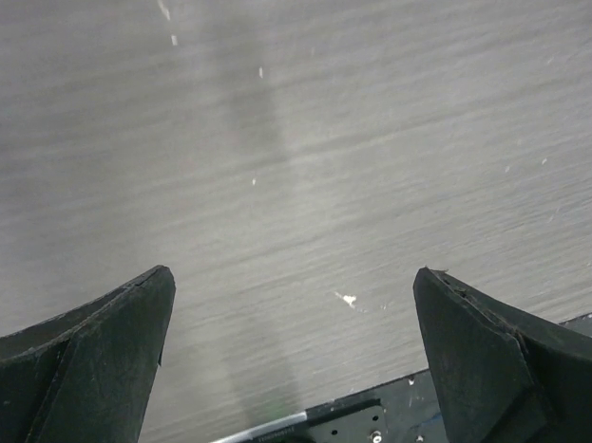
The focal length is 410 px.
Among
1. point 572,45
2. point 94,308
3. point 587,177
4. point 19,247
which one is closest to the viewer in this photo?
point 94,308

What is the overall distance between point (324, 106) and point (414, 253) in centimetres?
14.3

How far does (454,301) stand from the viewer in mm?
109

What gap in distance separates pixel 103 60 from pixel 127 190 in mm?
81

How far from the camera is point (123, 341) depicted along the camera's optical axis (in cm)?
10.4

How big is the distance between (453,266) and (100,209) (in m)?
0.280

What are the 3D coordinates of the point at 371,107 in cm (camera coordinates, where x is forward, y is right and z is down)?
(29.0, 5.3, -8.1)

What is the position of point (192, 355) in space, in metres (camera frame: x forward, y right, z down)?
(0.330, -0.083, 0.107)

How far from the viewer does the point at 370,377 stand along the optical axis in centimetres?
37.2

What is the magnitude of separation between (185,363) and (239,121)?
196 mm

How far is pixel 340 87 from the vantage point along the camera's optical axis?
0.281 meters

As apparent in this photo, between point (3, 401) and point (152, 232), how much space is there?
0.772 ft

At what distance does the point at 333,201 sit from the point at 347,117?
6.2cm

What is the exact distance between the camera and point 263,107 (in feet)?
0.906

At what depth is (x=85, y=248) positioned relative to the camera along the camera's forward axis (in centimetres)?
28.5

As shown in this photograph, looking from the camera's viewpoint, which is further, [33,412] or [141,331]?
[141,331]

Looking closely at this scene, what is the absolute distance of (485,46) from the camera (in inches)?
11.41

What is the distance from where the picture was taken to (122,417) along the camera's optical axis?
10.4 centimetres

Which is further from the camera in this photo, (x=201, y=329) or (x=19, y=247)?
(x=201, y=329)

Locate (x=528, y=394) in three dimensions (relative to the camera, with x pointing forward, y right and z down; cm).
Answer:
(7.5, 4.4, 3.2)

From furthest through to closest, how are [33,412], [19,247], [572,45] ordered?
1. [572,45]
2. [19,247]
3. [33,412]

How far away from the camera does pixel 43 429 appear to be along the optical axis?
72 mm

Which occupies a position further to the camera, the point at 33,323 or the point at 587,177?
the point at 587,177
